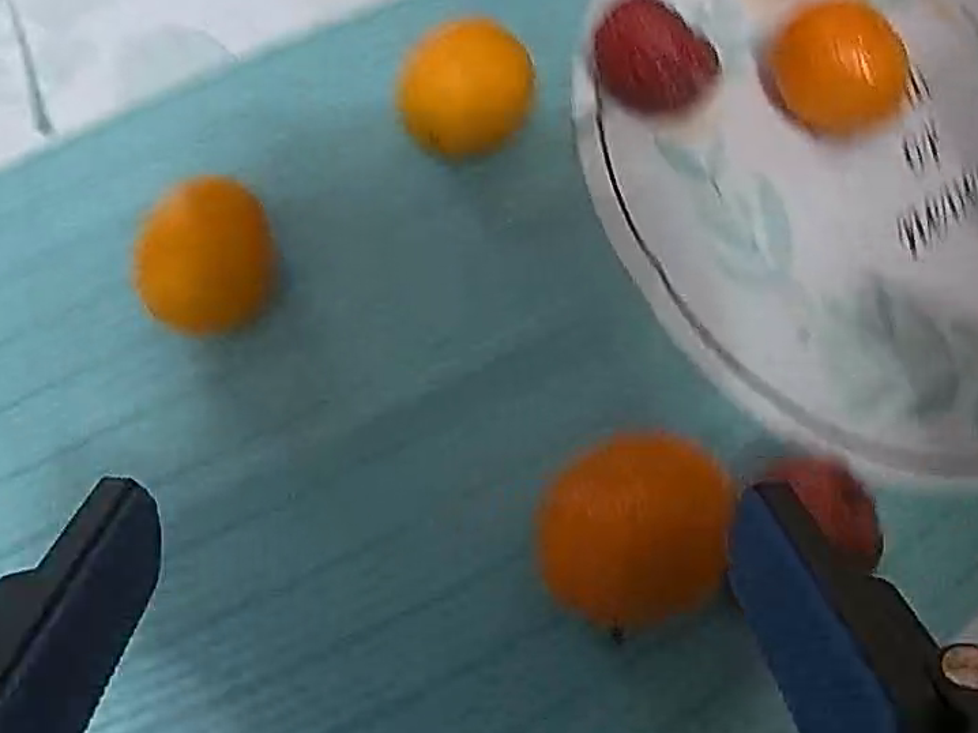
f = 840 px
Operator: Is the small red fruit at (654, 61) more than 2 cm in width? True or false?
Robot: true
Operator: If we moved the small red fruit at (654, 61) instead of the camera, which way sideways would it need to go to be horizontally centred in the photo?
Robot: left
